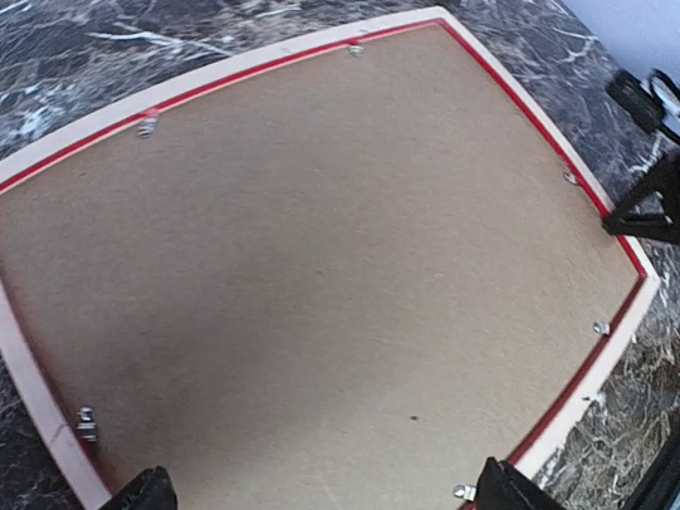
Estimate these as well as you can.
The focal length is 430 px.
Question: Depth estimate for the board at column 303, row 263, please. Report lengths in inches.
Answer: 9.5 inches.

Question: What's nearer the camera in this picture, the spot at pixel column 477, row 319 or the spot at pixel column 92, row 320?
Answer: The spot at pixel column 92, row 320.

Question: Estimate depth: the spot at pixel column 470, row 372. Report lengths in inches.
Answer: 9.6 inches.

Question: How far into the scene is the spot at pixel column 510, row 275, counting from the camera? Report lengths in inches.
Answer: 10.9 inches.

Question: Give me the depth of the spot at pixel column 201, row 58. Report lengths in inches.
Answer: 11.3 inches.

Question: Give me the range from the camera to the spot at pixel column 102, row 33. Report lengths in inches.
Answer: 10.8 inches.

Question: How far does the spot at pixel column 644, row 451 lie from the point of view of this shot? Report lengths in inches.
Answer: 10.7 inches.

